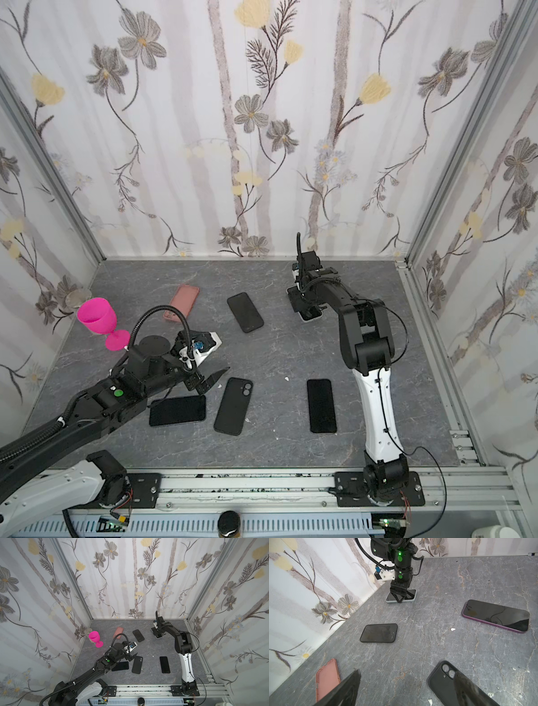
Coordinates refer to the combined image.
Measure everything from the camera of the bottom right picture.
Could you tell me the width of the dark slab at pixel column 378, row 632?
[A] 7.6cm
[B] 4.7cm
A
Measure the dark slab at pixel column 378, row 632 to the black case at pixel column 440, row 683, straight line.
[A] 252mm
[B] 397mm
A
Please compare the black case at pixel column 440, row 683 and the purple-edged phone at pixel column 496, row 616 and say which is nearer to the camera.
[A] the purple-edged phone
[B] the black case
B
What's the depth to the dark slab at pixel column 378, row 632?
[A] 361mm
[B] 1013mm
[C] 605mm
A
